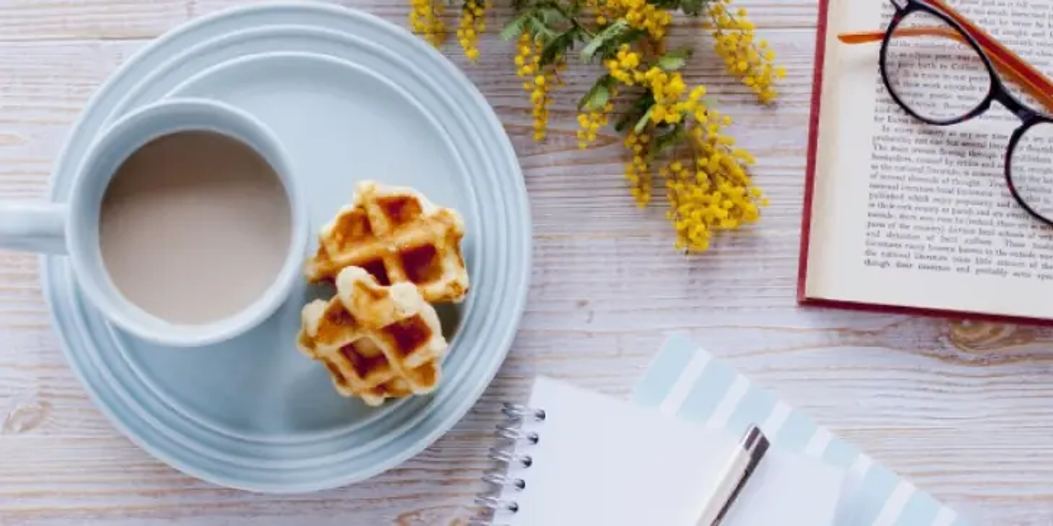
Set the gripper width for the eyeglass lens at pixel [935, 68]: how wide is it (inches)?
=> Just about 2.0 in.
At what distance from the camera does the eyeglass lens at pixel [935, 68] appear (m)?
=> Looks like 0.813 m.
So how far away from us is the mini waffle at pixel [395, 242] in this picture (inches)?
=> 29.4 in or so.
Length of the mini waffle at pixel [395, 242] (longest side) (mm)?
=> About 59 mm, I think.
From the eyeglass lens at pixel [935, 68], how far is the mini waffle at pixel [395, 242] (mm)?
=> I get 257 mm.
